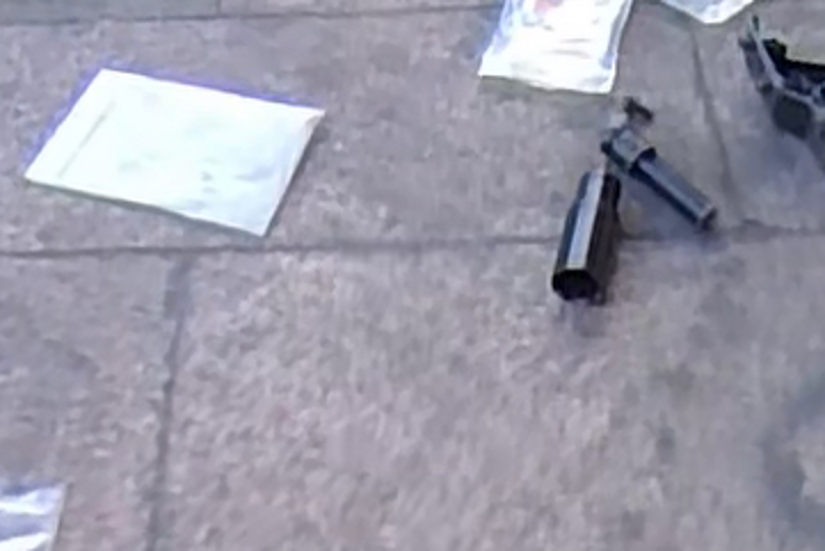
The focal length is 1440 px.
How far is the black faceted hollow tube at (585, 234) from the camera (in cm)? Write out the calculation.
Endpoints: (606, 166), (575, 302)
Real size ~ 7.4 cm
Apparent size = sqrt((606 - 575)**2 + (302 - 166)**2) = 139 px
Depth = focal length * real size / apparent size = 1440 * 7.4 / 139 = 76.7 cm
